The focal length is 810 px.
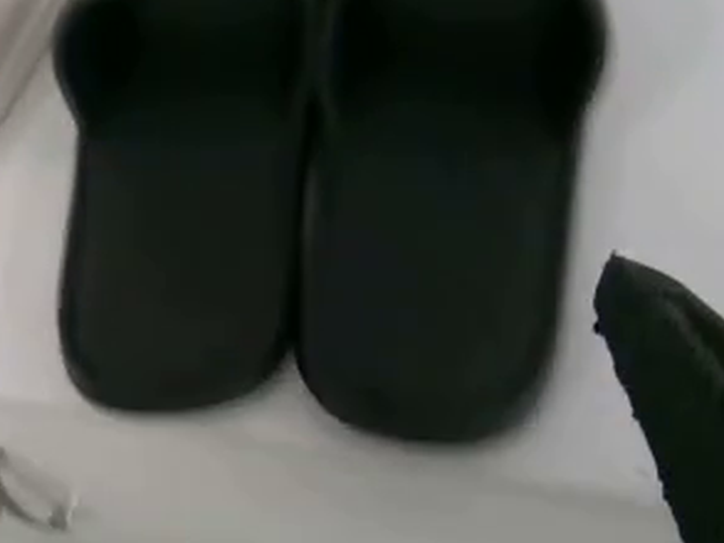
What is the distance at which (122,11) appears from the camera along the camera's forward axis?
0.292 meters

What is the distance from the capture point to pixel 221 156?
29.9cm

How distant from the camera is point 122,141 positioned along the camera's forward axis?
0.304 meters

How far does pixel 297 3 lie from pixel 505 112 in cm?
8.4

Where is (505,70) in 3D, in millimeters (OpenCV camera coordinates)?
(50, -72, 304)

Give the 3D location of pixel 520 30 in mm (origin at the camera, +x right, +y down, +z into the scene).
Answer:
(53, -83, 298)

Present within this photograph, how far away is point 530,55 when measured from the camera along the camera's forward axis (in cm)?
30.1

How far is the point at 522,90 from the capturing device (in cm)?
30.4

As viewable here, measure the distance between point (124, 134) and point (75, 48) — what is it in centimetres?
3.6

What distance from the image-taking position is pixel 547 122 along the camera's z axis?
0.988 ft

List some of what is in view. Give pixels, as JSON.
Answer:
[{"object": "black slippers", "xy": [329, 146]}]

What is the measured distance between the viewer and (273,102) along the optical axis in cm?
30.6

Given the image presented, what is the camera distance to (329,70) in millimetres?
297
